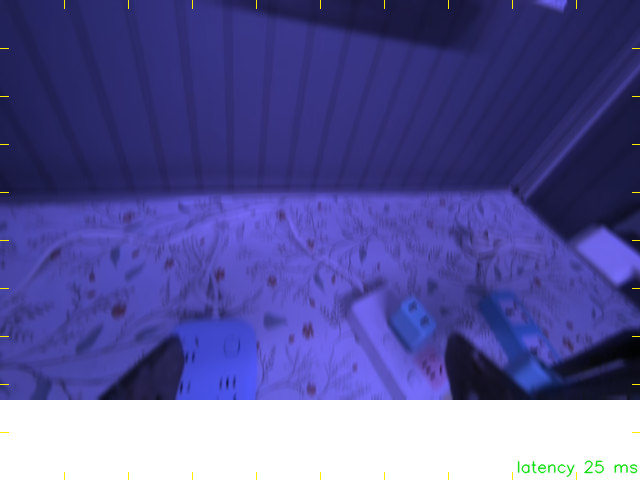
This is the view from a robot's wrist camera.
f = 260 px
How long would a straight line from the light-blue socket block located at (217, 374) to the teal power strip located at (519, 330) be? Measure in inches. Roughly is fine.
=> 16 in
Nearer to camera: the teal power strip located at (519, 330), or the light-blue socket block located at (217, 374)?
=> the light-blue socket block
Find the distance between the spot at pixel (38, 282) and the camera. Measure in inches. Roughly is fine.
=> 12 in
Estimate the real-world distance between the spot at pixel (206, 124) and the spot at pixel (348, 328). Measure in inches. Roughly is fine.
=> 14 in
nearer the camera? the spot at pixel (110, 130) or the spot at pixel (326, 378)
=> the spot at pixel (326, 378)
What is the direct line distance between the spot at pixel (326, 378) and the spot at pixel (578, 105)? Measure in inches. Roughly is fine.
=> 30 in
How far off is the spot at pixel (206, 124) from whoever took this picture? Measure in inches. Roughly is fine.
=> 17 in
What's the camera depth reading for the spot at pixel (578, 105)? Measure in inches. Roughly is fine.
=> 24 in
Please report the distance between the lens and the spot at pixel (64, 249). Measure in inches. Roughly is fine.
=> 14 in
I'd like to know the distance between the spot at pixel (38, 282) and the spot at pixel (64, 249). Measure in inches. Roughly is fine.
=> 2 in
